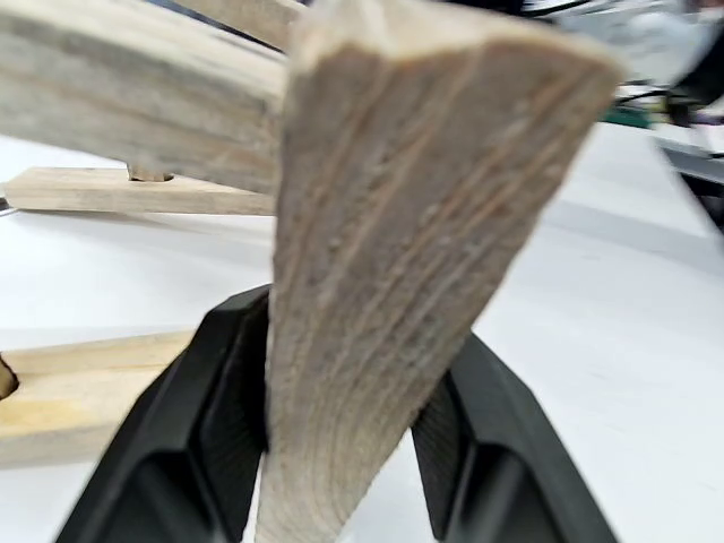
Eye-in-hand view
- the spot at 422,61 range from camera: 1.4 in
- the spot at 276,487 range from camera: 2.9 in
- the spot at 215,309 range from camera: 2.7 in
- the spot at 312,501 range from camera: 3.0 in
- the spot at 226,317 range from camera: 2.6 in
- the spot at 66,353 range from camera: 5.8 in
